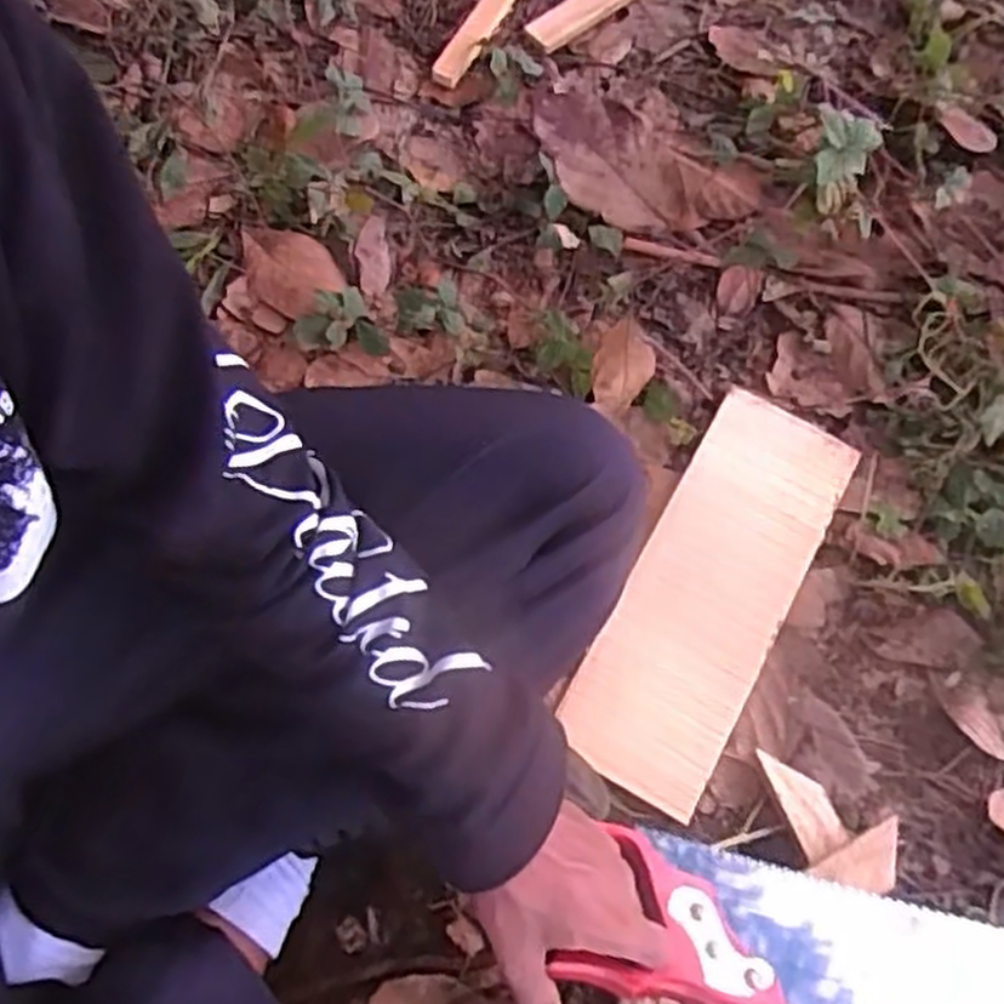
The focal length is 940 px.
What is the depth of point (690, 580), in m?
0.69
